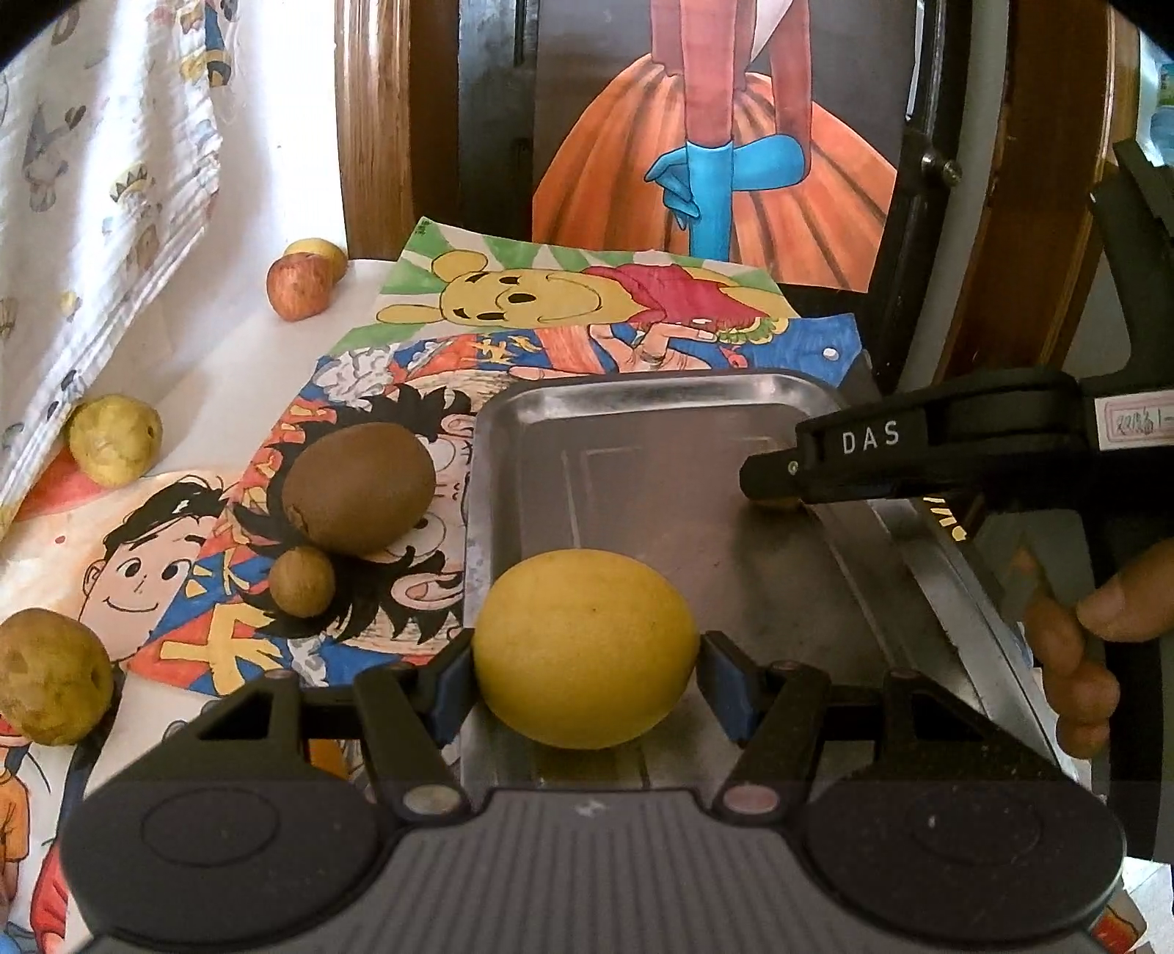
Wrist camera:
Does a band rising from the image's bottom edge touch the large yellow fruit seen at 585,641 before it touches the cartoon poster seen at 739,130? yes
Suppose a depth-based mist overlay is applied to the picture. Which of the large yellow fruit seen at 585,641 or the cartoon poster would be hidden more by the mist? the cartoon poster
